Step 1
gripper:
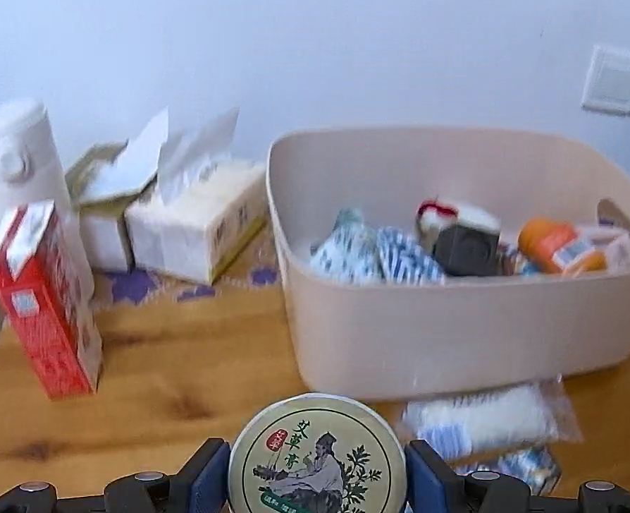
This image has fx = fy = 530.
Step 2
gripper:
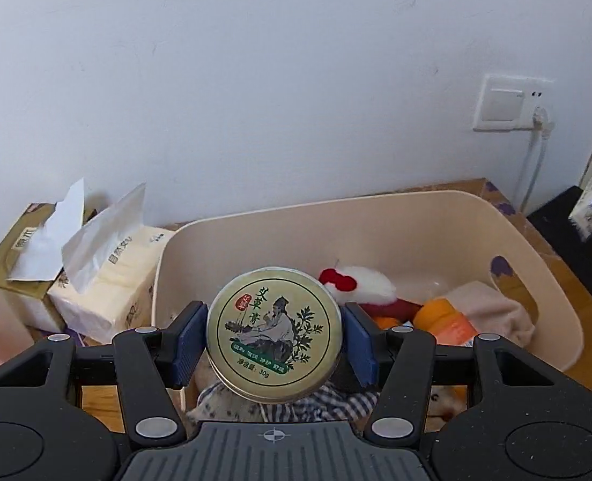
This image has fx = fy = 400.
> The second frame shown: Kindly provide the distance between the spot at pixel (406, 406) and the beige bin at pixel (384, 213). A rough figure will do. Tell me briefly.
~29 centimeters
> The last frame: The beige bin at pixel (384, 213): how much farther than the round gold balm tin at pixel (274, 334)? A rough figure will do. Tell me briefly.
About 22 centimeters.
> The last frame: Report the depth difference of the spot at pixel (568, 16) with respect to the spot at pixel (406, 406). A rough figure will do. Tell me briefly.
Around 30 centimeters deeper.
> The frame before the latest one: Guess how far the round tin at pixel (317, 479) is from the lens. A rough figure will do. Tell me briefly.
12 centimeters or so.
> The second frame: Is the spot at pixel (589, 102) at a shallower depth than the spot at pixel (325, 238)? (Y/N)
N
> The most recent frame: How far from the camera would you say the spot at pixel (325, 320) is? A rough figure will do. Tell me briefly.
The depth is 13 centimeters.
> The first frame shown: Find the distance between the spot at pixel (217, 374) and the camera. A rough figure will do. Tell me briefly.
35 centimeters.
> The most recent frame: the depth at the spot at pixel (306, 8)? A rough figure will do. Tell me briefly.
It's about 37 centimeters away.
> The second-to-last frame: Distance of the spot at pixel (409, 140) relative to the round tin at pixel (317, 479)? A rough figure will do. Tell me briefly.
Close to 37 centimeters.
